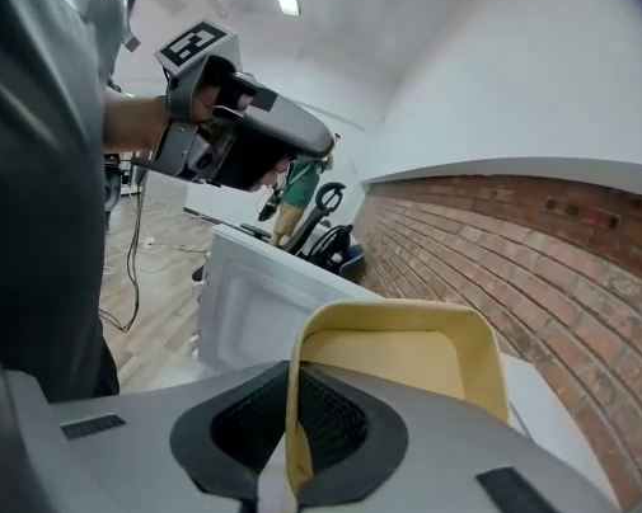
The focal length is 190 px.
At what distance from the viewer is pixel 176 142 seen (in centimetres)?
12.8

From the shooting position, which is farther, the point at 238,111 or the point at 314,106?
the point at 314,106

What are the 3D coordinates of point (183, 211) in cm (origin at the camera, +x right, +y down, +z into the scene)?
(-204.6, -70.8, 243.7)

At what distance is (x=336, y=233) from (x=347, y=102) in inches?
80.48

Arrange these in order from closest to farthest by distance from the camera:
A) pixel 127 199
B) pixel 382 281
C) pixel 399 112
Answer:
1. pixel 382 281
2. pixel 399 112
3. pixel 127 199

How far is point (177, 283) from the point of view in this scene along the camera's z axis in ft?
4.218

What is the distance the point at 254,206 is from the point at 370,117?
6.626 feet

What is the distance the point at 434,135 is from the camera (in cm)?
88.8

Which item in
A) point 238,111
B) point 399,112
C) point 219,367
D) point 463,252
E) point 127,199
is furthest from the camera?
point 127,199

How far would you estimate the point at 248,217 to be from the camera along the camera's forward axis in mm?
2516

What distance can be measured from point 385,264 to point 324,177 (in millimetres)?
1759

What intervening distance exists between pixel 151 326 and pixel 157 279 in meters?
0.488

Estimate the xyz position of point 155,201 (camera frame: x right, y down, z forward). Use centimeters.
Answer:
(-257.6, -91.7, 234.7)

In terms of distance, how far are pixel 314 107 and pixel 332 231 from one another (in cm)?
192.7

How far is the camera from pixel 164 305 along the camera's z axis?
106.3 centimetres

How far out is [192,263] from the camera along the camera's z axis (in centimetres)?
158.8

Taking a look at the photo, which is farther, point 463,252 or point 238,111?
point 463,252

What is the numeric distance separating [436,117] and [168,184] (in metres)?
3.289

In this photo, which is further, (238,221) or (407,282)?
(238,221)

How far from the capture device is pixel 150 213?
198.7 centimetres

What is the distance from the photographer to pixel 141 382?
59.5cm

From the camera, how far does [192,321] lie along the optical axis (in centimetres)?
107.4

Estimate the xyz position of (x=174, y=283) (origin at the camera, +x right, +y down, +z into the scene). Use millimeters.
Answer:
(-1166, 212, 1273)
